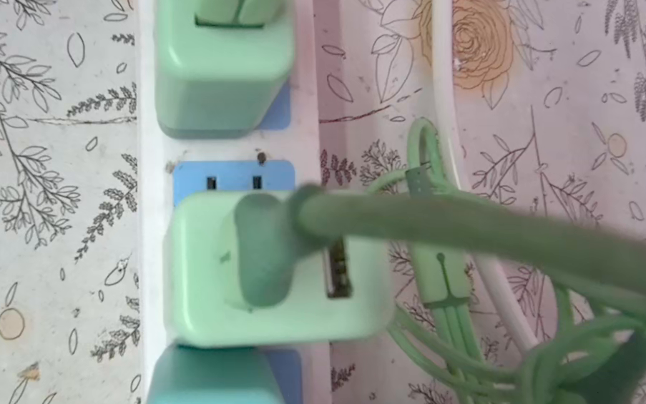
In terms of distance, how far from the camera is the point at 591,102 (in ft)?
0.733

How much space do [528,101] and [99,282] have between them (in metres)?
0.174

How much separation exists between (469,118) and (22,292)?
17.0cm

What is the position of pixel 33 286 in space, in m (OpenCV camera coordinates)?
(-0.088, 0.024, 0.132)

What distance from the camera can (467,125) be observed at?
0.200 meters

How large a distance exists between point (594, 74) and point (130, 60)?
0.186m

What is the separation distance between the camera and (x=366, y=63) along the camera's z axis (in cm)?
18.5

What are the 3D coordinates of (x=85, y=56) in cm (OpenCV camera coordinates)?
(-7.7, -4.4, 14.4)

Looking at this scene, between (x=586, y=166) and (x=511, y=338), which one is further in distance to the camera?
(x=586, y=166)

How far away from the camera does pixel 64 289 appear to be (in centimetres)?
13.6

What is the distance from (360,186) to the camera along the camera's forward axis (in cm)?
18.0

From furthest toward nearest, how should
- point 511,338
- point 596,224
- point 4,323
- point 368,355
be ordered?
point 596,224, point 511,338, point 368,355, point 4,323

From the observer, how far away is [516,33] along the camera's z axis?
21.2 cm

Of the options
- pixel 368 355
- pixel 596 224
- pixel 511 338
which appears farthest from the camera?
pixel 596 224

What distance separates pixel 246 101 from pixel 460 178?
0.350 ft

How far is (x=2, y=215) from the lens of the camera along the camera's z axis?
0.130 meters

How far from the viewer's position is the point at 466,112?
20.0cm

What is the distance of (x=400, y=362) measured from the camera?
0.179 metres

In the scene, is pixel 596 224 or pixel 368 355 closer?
pixel 368 355

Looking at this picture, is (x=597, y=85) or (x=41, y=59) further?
(x=597, y=85)

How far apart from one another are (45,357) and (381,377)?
11.3cm

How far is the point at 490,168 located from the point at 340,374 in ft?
0.305

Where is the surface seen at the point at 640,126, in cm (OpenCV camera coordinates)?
(12.6, -2.9, 23.3)
